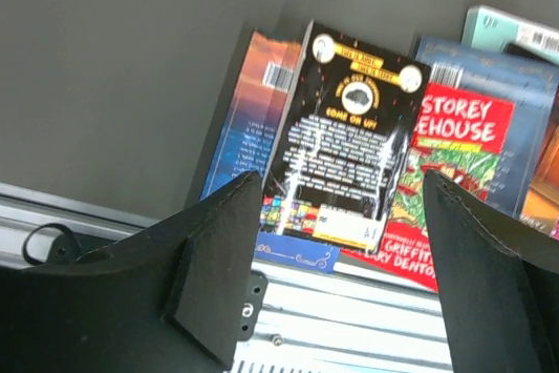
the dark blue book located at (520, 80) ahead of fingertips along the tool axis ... 22.7 centimeters
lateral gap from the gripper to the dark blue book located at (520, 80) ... Right: 18.3 centimeters
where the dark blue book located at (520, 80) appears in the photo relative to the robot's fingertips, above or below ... Above
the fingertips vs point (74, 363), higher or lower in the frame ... Higher
